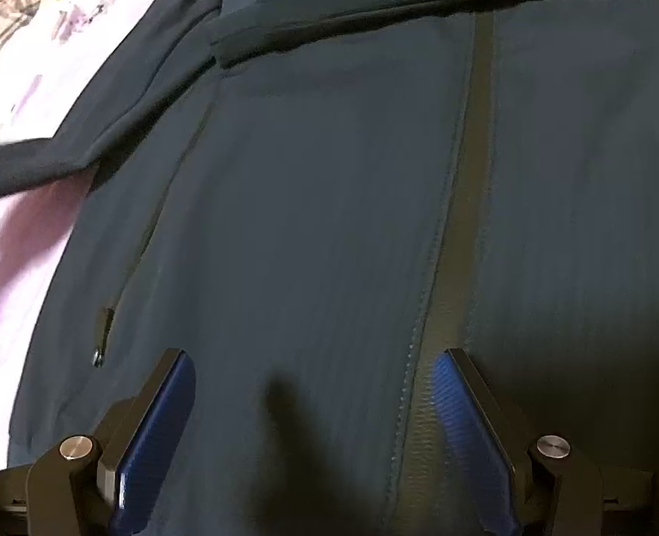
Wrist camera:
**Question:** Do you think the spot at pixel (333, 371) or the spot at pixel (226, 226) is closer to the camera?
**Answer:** the spot at pixel (333, 371)

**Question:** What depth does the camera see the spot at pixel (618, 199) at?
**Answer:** around 12.6 cm

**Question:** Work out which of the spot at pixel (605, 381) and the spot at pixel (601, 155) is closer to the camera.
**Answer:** the spot at pixel (605, 381)

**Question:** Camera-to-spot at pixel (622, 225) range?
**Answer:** around 12.2 cm

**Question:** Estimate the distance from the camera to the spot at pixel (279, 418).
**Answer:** around 14.9 cm

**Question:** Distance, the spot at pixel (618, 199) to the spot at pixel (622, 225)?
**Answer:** around 1.0 cm

